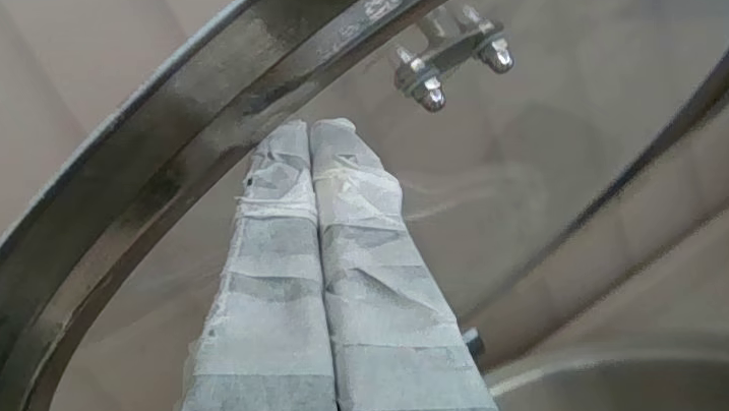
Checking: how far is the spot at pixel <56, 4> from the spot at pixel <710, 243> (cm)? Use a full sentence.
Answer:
The spot at pixel <56, 4> and the spot at pixel <710, 243> are 47.1 centimeters apart.
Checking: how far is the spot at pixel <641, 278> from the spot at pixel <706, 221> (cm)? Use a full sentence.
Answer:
The spot at pixel <641, 278> and the spot at pixel <706, 221> are 6.7 centimeters apart.
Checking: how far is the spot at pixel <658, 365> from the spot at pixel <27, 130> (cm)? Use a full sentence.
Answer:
The spot at pixel <658, 365> and the spot at pixel <27, 130> are 34.1 centimeters apart.
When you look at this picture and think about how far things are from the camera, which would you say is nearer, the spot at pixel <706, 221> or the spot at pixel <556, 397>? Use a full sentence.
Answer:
Looking at the spot at pixel <706, 221> and the spot at pixel <556, 397>, what sits nearer the lens is the spot at pixel <556, 397>.
